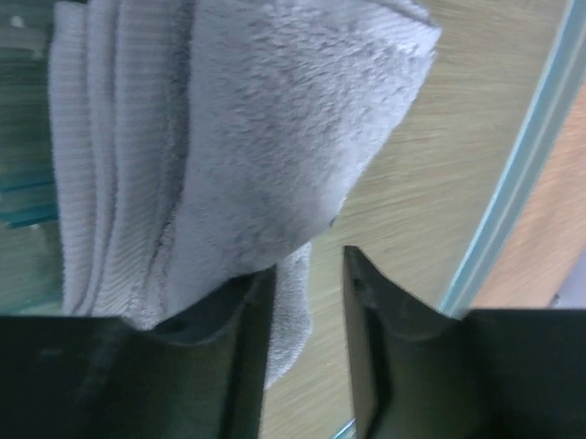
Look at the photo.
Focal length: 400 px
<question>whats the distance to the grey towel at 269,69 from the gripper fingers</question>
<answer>Close to 2.9 inches.</answer>
